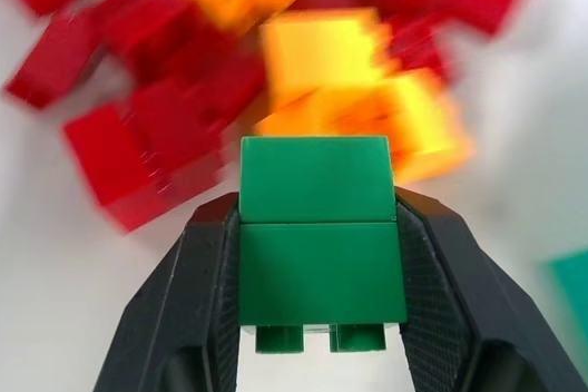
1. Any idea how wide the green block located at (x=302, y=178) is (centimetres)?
1.8 centimetres.
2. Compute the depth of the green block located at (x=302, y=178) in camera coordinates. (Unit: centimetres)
9.1 centimetres.
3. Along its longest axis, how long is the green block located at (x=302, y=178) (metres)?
0.031 metres.
